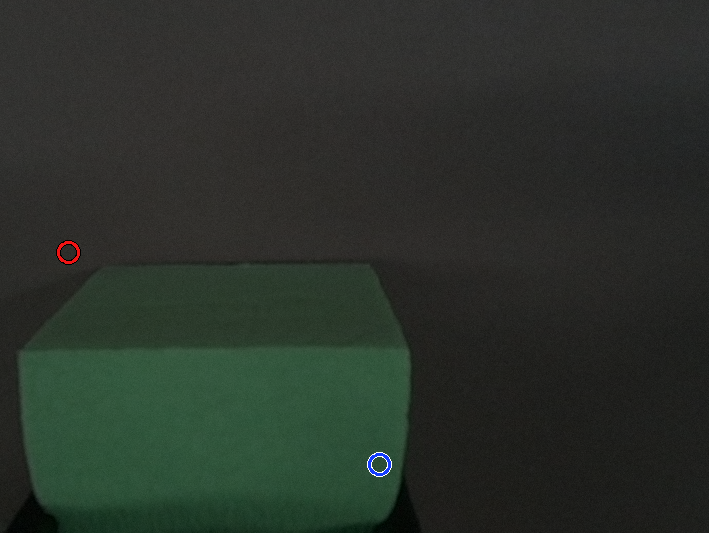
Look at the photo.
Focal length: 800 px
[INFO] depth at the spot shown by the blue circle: 13 cm.
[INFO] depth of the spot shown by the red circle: 17 cm.
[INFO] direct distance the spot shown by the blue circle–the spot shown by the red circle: 9 cm.
